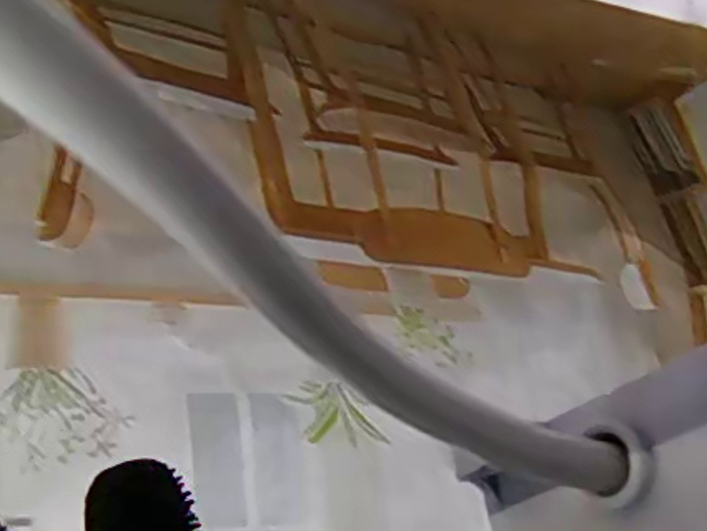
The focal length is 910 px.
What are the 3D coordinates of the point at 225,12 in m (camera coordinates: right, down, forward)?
(-0.106, -0.211, 0.820)

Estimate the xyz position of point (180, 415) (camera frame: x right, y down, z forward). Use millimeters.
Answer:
(-116, 103, 618)

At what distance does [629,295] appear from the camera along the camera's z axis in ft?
2.930

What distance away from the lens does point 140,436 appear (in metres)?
0.600

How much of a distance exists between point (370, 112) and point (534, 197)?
0.182 metres

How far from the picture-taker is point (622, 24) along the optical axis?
1.053 meters

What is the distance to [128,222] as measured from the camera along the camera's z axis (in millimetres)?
663

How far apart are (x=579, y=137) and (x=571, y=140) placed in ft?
0.061

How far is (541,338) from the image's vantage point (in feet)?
2.636

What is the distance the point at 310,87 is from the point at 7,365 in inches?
14.30

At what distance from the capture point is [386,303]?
73.5 cm

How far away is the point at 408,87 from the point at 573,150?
7.93 inches

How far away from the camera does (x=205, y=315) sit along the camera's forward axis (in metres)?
0.657

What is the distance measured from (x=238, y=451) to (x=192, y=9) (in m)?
0.385

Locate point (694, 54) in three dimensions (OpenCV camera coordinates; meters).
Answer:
(0.419, -0.255, 1.124)

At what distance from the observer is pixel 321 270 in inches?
28.36

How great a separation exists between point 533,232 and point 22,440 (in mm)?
497

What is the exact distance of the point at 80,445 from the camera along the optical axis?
1.911ft
